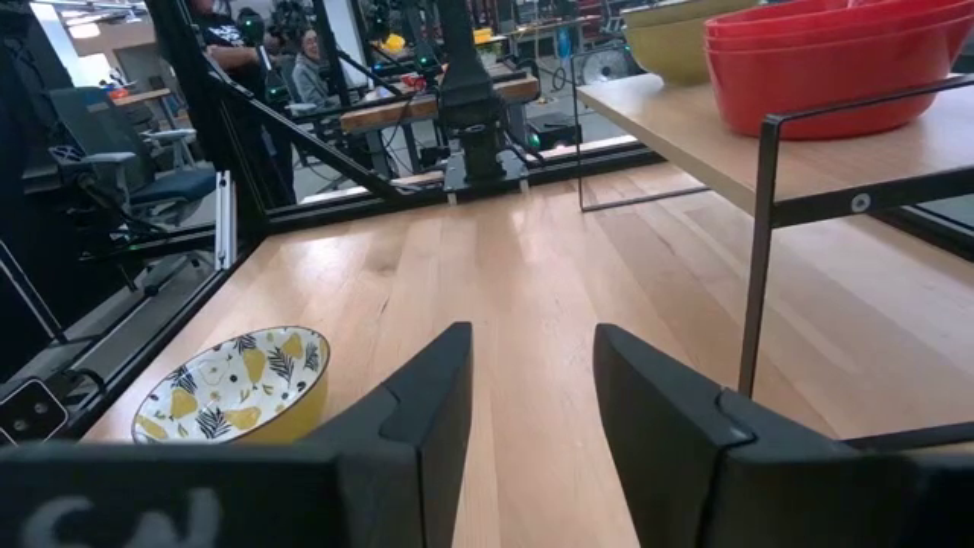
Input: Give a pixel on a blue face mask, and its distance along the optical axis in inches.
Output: Can't see any blue face mask.
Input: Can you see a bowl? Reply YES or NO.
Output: YES.
